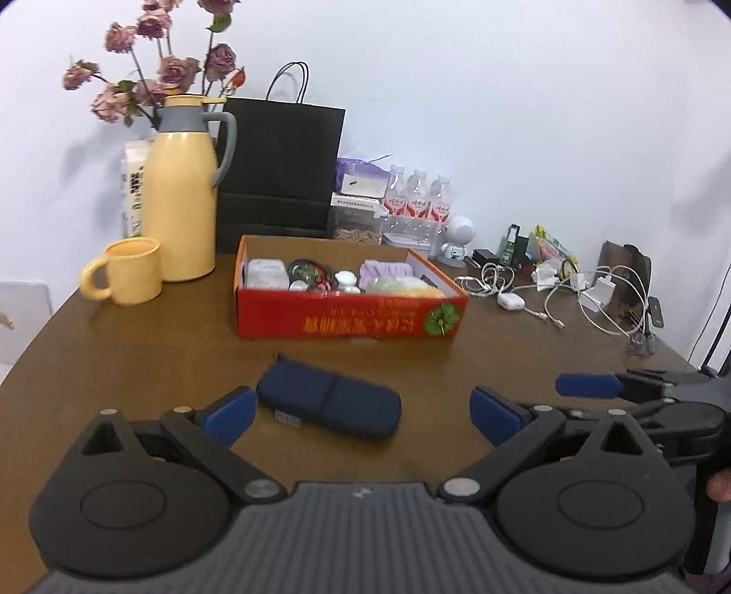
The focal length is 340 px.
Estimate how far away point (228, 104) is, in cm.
54.5
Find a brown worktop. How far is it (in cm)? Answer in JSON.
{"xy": [137, 366], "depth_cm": 31.9}
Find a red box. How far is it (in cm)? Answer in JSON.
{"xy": [350, 320], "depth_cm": 43.7}
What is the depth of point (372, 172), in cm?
64.4
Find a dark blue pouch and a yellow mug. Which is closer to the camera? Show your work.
Dark blue pouch: pixel (329, 402), depth ≈ 30.7 cm
Yellow mug: pixel (126, 272), depth ≈ 39.8 cm
Depths: 30.7 < 39.8
Answer: dark blue pouch
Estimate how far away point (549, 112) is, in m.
0.78
